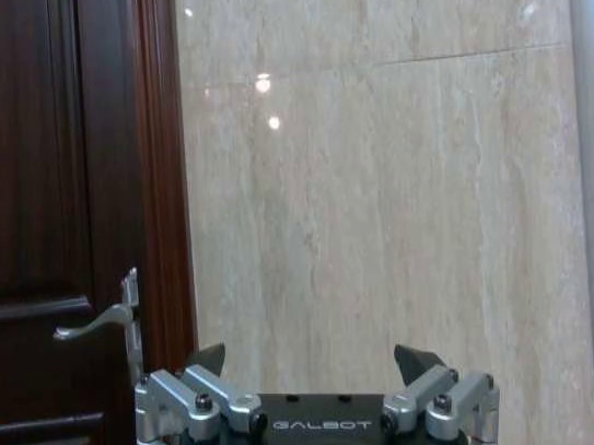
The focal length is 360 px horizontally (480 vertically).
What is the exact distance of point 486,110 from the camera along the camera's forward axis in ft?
1.486

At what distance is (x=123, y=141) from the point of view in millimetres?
547

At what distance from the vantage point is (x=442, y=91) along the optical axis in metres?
0.455

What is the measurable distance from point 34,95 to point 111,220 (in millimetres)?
190

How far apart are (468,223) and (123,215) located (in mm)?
502

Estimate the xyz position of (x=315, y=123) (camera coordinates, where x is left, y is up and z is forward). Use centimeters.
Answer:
(-2.4, 9.6, 45.7)

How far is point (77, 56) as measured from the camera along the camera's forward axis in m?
0.546

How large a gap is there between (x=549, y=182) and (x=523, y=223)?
0.052 metres

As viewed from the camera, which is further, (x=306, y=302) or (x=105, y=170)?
(x=105, y=170)

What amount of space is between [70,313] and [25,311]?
0.245 ft

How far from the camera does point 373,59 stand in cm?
45.8

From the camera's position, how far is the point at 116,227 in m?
0.547

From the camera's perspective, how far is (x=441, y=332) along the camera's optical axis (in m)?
0.447

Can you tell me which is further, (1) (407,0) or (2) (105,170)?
(2) (105,170)

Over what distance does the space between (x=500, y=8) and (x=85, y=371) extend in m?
0.715

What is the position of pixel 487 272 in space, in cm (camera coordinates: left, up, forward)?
(-24.3, -4.9, 44.8)

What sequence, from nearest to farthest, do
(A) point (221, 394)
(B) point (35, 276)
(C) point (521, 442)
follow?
(A) point (221, 394) → (C) point (521, 442) → (B) point (35, 276)

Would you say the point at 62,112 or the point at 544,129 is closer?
the point at 544,129

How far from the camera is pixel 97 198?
54.6 cm

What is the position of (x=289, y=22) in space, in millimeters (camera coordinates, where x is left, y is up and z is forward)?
(10, 194, 462)

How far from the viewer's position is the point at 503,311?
1.464 feet

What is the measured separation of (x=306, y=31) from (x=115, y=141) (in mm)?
322

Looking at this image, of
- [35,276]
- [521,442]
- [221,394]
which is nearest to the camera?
[221,394]
